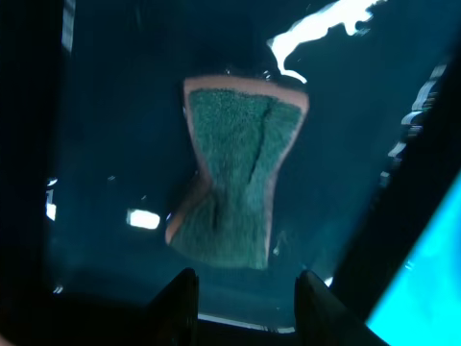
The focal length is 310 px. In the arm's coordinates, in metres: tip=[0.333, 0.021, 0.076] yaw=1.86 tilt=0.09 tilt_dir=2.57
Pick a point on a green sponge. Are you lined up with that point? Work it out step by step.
Green sponge: at (231, 173)
Going straight down, the gripper lands at: (238, 199)
Error right in the image ≈ -0.002 m
Error up in the image ≈ 0.013 m
Image right, in the arm's axes = (cos(yaw), sin(yaw)) = (cos(1.86), sin(1.86)) = (-0.285, 0.958)
Image up, in the arm's axes = (-sin(yaw), cos(yaw)) = (-0.958, -0.285)
Move = error right × image right + error up × image up = -0.002 × (-0.285, 0.958) + 0.013 × (-0.958, -0.285) = (-0.012, -0.006) m
Target = tip + move = (0.333, 0.021) + (-0.012, -0.006) = (0.321, 0.015) m
Length of the move = √((-0.012)² + (-0.006)²) = 0.013 m
Lined up (within 0.02 m)? 0.013 < 0.02, so yes
